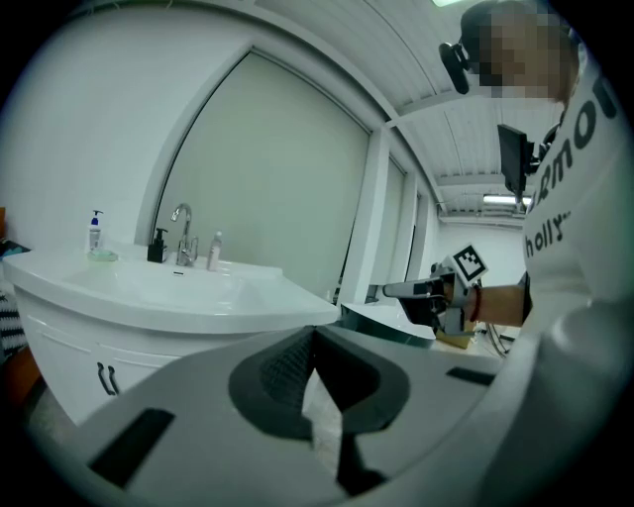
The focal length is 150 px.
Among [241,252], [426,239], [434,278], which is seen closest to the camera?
[434,278]

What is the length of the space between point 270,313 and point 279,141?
1.141 metres

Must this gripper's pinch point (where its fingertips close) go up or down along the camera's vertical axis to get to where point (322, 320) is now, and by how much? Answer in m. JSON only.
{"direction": "down", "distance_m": 0.146}

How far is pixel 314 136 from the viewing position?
3.535 ft

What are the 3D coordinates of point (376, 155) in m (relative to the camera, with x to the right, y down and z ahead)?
(0.659, -1.067, 1.387)

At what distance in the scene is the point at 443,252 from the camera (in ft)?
10.125

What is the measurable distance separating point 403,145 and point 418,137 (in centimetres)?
27.5

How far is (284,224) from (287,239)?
111mm

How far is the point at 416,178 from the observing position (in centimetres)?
195.8

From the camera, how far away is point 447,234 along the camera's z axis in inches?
120.44

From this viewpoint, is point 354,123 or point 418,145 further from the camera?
point 418,145

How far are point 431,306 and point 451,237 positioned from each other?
13.855 ft

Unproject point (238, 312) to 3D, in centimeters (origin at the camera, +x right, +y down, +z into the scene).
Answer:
(-16.6, 12.5, 28.6)

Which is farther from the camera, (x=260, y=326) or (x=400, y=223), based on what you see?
(x=400, y=223)

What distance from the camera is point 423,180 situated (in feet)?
6.950

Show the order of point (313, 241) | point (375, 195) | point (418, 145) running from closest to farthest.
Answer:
point (313, 241)
point (375, 195)
point (418, 145)

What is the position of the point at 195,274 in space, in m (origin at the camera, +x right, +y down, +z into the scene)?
(-0.476, 0.082, 0.495)

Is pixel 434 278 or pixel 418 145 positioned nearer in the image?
pixel 434 278

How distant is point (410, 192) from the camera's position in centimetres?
197.2

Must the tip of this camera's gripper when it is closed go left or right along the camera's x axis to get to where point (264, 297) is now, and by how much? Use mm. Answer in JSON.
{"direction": "left", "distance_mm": 175}

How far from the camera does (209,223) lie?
0.761 metres

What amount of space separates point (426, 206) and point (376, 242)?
1.978 m

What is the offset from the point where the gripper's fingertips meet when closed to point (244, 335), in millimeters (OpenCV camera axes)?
(-187, 150, 216)

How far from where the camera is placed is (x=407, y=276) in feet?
8.332

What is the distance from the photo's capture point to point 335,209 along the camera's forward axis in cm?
132.0

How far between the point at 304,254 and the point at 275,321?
87.3 cm

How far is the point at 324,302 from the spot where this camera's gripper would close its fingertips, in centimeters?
41.9
